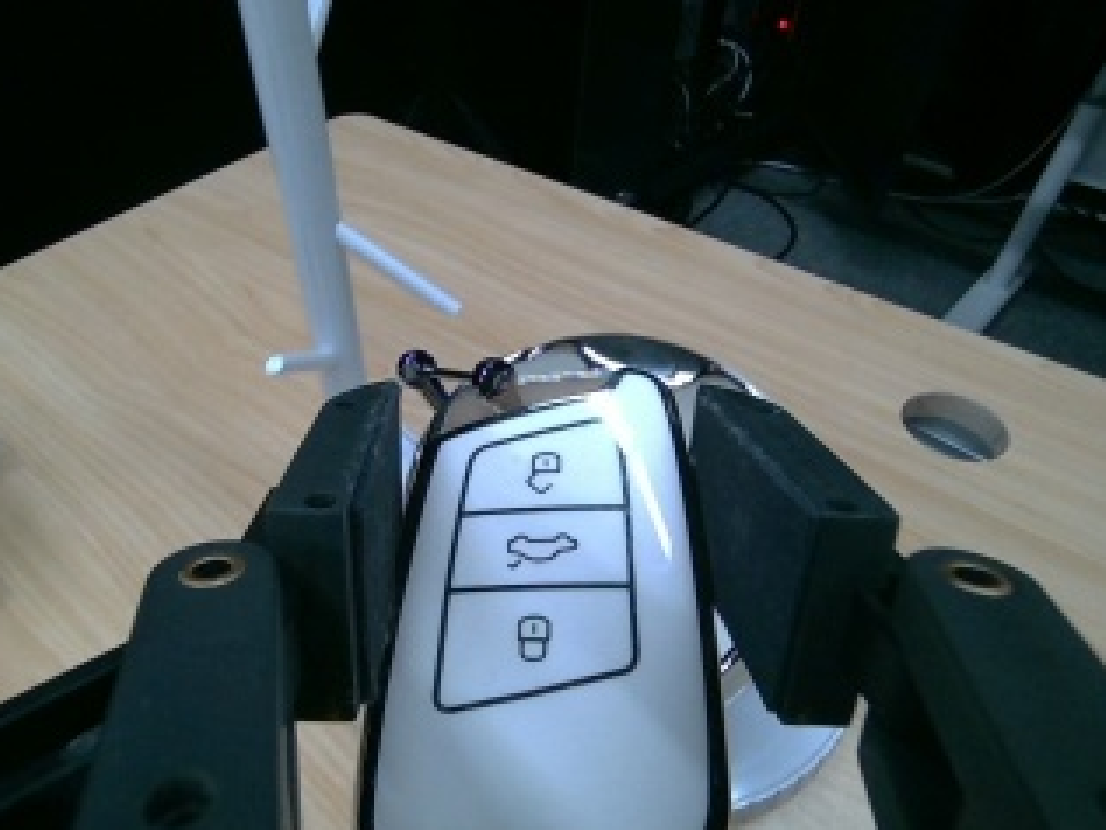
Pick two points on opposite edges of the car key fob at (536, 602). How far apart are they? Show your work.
Actual span ≈ 3.7 cm
Endpoints: (400, 602), (708, 602)
Span in pixels = 708 - 400 = 308 px
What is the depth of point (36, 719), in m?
0.07
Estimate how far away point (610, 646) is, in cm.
8.7
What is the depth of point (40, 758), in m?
0.07
